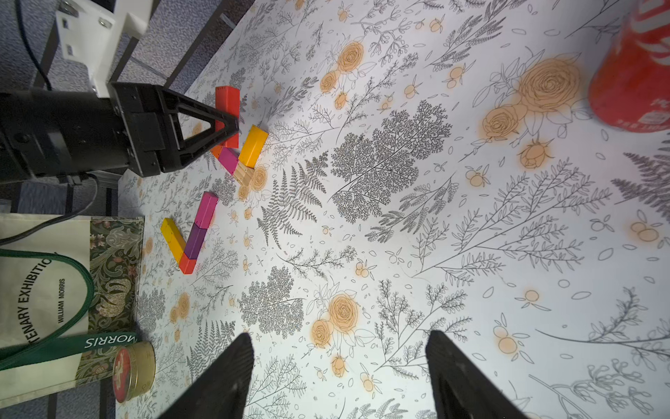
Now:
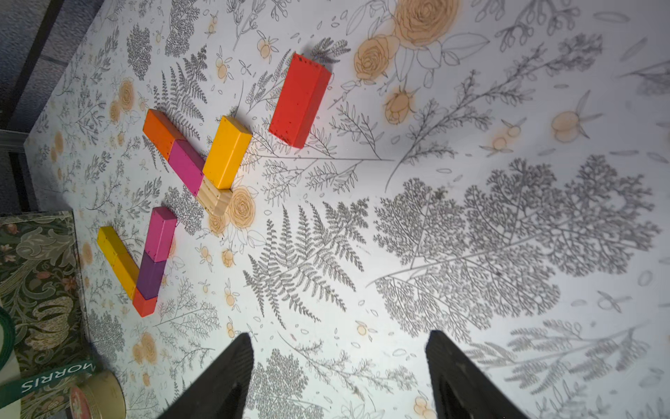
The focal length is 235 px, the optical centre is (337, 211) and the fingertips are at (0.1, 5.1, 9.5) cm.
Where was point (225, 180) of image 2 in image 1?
[251, 161]
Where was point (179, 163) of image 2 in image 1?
[224, 158]
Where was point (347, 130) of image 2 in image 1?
[317, 118]
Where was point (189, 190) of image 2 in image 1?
[228, 173]
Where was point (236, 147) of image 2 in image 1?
[258, 140]
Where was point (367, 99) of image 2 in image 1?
[326, 101]
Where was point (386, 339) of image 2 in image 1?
[339, 231]
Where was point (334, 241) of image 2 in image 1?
[310, 180]
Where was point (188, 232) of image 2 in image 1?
[224, 204]
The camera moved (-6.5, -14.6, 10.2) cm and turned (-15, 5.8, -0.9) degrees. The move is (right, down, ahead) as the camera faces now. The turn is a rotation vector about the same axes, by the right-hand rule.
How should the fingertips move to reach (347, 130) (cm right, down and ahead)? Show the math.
Match in image 1: (317, 118)
Lens distortion: small, but non-square pixels can throw off triangulation
Estimated depth ≈ 18.4 cm
Right of the camera ≈ 0.7 cm
Down from the camera ≈ -5.9 cm
Offset = (right, down, depth) - fingertips = (0.7, -5.9, 18.4) - (0.1, 5.1, 9.5) = (0.6, -11.0, 8.9) cm
Would the fingertips close on that exact spot? no
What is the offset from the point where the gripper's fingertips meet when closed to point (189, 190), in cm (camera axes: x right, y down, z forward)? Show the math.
Match in image 1: (228, 173)
Lens distortion: small
With the camera's turn undone = (228, 173) rotated by (15, -5.8, 0.9) degrees = (188, 99)
Shift in y = 99 - 190 = -91 px
Pixels from centre = 99 - 211 = -112 px
Depth = (focal length * move down - pixels from centre * move ahead) / shift = (235 * (-14.6) - (-112) * 10.2) / (-91) = (-3431 - (-1142.4)) / (-91) = -2288.6 / (-91) = 25.1 cm
Right of the camera ≈ -15.9 cm
Down from the camera ≈ -2.1 cm
Offset = (right, down, depth) - fingertips = (-15.9, -2.1, 25.1) - (0.1, 5.1, 9.5) = (-16.0, -7.2, 15.6) cm
Would the fingertips close on that exact spot? no
